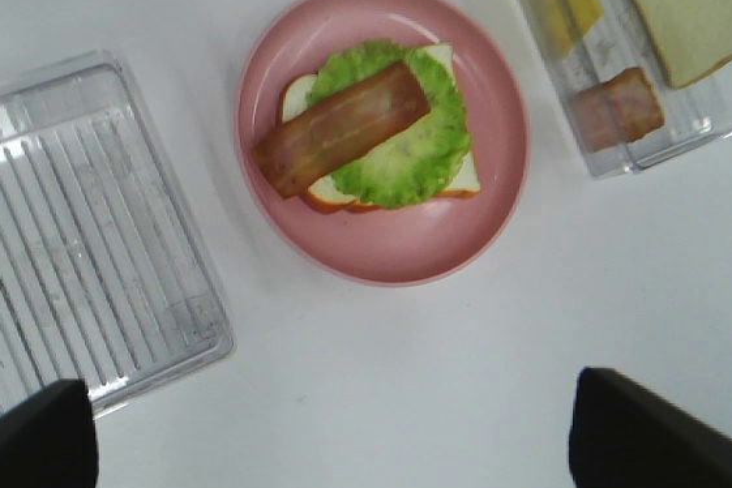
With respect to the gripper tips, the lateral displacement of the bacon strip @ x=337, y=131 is 1cm to the right.
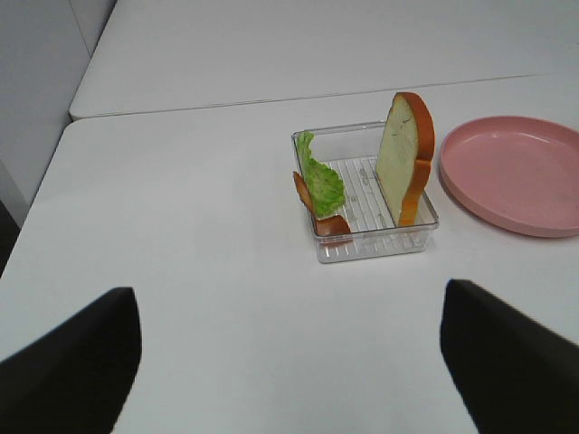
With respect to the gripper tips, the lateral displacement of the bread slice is 13cm to the right.
